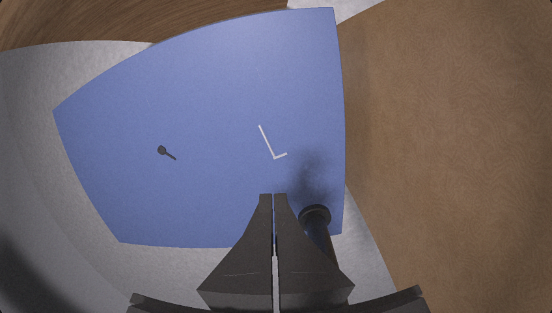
Relative to the gripper, how far over to the left or right is the hex key @ (269,145), in cm?
Answer:
left 0.5 centimeters
distance from fingertips to the key @ (163,152), in cm?
Answer:
39.9 centimeters
how far is the spot at pixel (173,107) off the gripper centerline, left or right, in cm?
Answer:
left 21.0 centimeters
